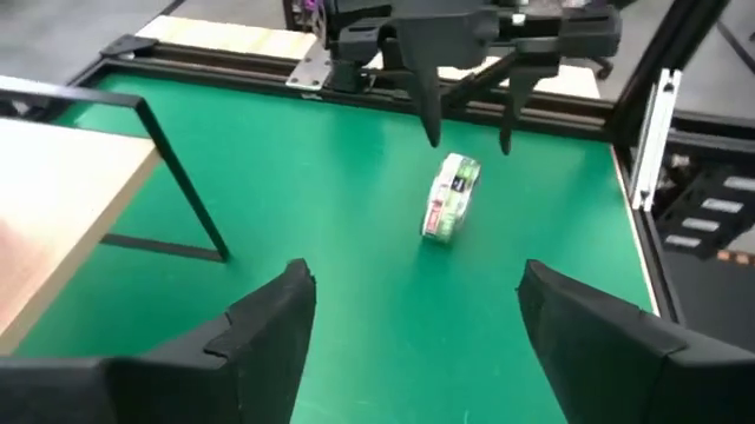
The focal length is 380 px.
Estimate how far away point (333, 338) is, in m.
0.327
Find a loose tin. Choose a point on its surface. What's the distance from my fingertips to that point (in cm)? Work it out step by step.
Where the fingertips would meet: at (416, 282), depth ≈ 11.0 cm
Loose tin: at (452, 199), depth ≈ 34.1 cm
Forward = object depth − fingertip depth = 34.1 − 11.0 = 23.1 cm
Right of the fingertips ≈ 5.3 cm
Down from the fingertips ≈ -3.4 cm
Straight-line distance = √(forward² + right² + down²) = √(23.1² + 5.3² + (-3.4)²) = 23.9 cm
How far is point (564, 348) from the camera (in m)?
0.081
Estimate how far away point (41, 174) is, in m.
0.230
